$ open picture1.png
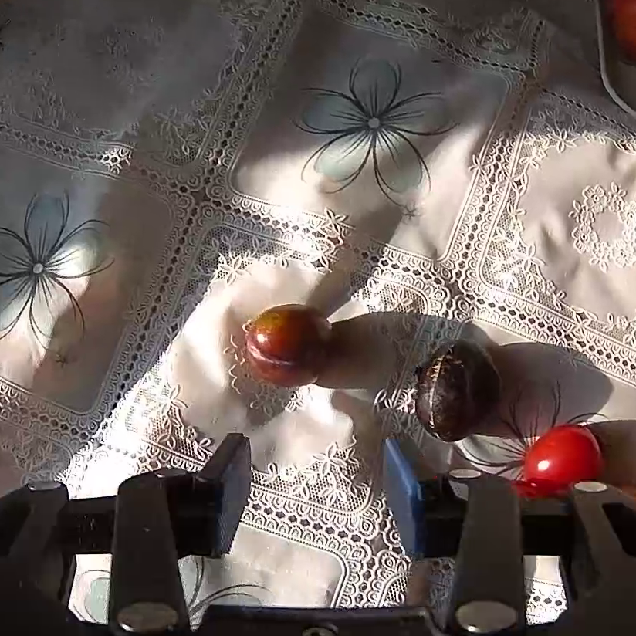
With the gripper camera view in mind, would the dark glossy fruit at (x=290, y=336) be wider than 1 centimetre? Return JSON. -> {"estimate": true}
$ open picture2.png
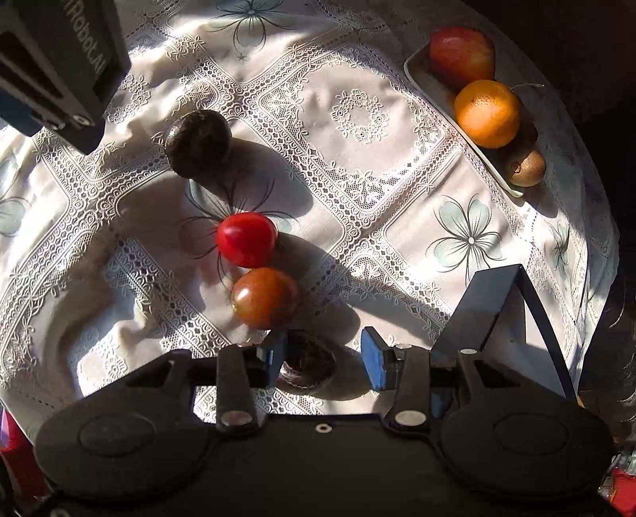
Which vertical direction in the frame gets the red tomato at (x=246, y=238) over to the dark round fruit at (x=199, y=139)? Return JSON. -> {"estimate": "up"}
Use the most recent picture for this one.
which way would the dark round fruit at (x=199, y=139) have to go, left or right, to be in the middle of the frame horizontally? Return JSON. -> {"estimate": "right"}
